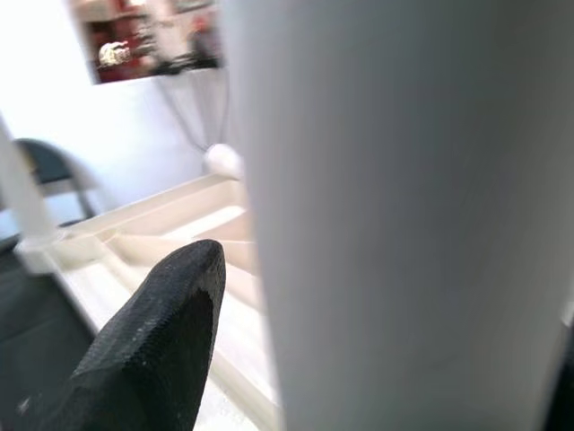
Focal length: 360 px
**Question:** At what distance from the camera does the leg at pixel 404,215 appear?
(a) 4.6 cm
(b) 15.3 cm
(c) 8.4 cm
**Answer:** (a)

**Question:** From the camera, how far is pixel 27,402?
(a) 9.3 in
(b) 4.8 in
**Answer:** (a)

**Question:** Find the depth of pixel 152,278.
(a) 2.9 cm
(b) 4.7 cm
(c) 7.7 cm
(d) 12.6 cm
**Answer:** (c)

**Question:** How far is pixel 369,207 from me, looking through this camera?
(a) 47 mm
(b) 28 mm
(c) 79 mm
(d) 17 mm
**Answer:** (a)

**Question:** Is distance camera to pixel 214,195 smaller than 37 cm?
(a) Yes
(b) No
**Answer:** (b)

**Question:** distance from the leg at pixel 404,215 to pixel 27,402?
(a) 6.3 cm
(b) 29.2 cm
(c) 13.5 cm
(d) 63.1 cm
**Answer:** (b)

